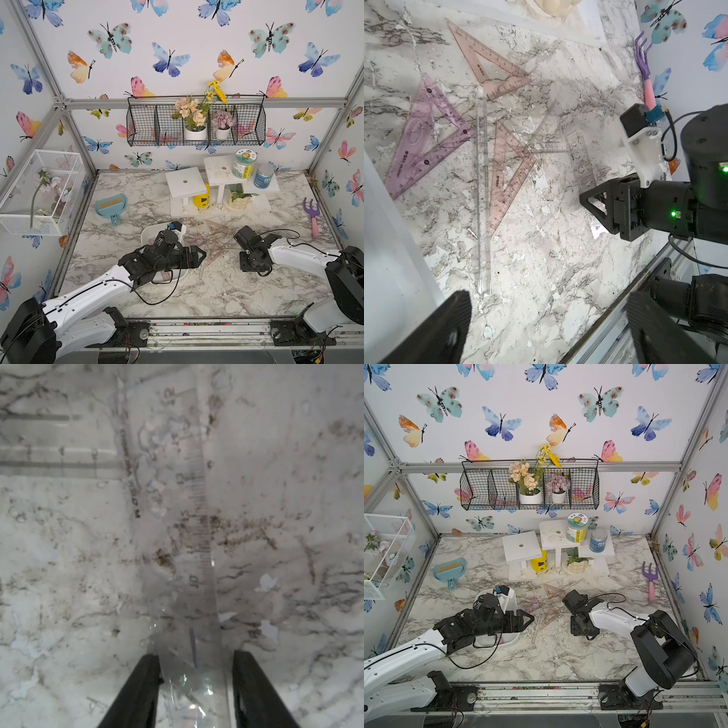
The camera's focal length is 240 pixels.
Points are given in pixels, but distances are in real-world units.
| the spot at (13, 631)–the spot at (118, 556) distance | 5 centimeters |
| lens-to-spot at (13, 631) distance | 10 centimeters |
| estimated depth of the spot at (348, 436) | 7 centimeters |
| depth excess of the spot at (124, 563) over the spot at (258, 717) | 2 centimeters |
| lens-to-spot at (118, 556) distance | 9 centimeters |
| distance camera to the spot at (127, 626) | 9 centimeters |
